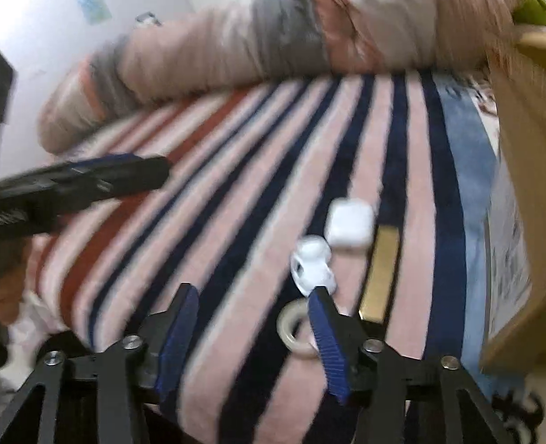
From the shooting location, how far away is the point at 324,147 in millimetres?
361

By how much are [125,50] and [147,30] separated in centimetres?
8.4

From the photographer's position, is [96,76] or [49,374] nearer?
[49,374]

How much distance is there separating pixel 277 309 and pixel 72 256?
33.2cm

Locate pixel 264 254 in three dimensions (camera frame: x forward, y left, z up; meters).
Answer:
(0.263, 0.008, -0.031)

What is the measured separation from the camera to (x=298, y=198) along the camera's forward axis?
0.305m

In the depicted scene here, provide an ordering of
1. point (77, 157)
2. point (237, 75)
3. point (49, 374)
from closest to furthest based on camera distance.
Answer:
1. point (49, 374)
2. point (237, 75)
3. point (77, 157)

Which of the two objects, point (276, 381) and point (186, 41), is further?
point (186, 41)

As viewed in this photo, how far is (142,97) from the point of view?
0.692 metres

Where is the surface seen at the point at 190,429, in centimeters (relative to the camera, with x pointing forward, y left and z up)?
(15.9, 5.9, -16.1)

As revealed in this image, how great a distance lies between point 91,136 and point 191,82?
0.445m

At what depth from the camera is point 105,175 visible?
108mm

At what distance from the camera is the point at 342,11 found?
0.430 metres

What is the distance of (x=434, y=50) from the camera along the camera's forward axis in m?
0.415

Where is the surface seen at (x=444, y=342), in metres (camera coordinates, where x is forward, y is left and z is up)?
(0.162, -0.131, -0.089)

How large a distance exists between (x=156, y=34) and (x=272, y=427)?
0.827 metres

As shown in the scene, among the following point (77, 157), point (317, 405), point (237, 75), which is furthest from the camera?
point (77, 157)

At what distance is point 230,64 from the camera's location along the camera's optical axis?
0.561 metres

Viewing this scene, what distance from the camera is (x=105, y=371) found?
56mm

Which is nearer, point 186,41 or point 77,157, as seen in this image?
point 186,41

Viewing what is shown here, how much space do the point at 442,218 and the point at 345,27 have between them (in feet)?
1.495

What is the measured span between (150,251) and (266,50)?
0.486 metres

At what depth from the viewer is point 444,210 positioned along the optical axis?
0.240 meters
